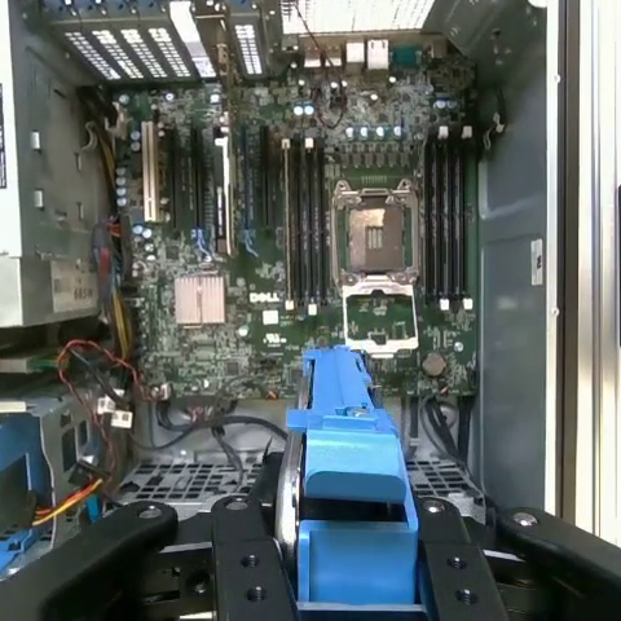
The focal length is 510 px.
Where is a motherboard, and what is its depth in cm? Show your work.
Location: (298, 210)
Endpoints: (121, 228), (476, 221)
Span in pixels = sqrt((476 - 121)^2 + (228 - 221)^2) = 355 px
Real span ≈ 31.5 cm
Depth = focal length * real span / span in pixels = 510 * 31.5 / 355 = 45.3 cm
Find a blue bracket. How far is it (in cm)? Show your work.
Location: (349, 562)
Endpoints: (304, 479), (404, 472)
Span in pixels = sqrt((404 - 304)^2 + (479 - 472)^2) = 100 px
Real span ≈ 2.0 cm
Depth = focal length * real span / span in pixels = 510 * 2.0 / 100 = 10.2 cm
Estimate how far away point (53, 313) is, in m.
0.365
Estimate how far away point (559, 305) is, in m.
0.321
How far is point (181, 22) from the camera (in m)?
0.354
